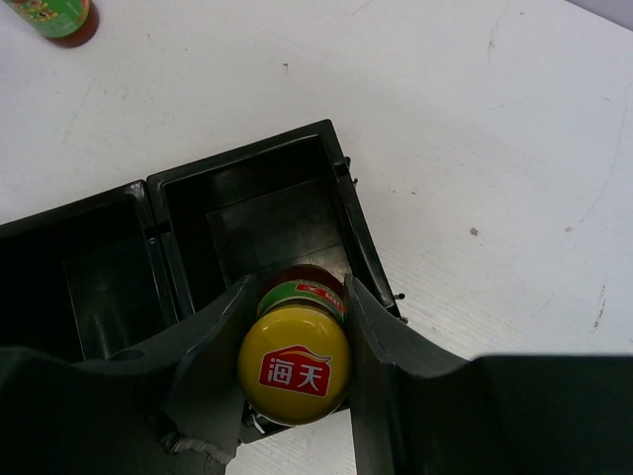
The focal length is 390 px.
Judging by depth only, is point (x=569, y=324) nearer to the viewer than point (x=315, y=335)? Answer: no
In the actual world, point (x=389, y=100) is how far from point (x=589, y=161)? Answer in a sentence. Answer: The distance is about 6.6 inches.
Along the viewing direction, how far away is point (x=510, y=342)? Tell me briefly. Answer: Around 11.4 inches.
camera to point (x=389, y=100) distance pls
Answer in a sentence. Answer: I'd estimate 12.6 inches.
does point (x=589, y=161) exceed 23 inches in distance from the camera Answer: no
